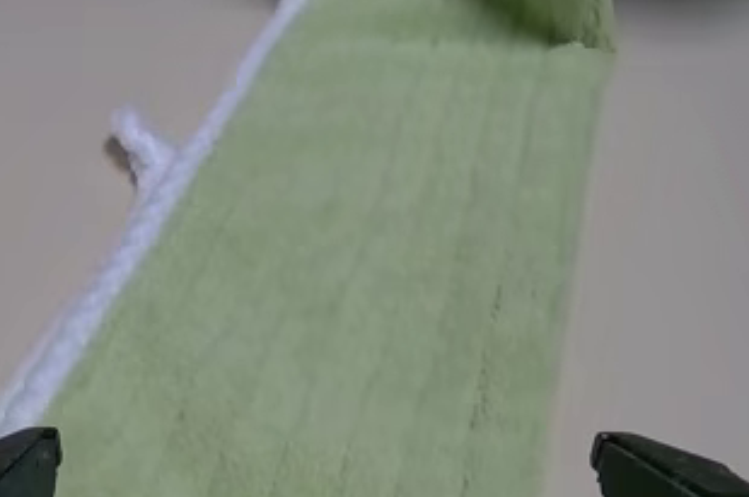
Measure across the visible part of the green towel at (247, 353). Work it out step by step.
Actual span ≈ 13.1 cm
Endpoints: (64, 323), (550, 403)
Apparent span = √((550 − 64)² + (403 − 323)²) = 493 px
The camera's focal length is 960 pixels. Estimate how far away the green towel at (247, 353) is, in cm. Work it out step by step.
Depth = focal length × actual span ÷ apparent span = 960 × 13.1 ÷ 493 = 25.5 cm
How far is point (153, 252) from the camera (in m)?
0.284
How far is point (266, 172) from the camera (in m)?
0.307
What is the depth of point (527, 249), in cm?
27.5
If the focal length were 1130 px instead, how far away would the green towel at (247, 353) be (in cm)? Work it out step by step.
Depth = focal length × actual span ÷ apparent span = 1130 × 13.1 ÷ 493 = 30.0 cm
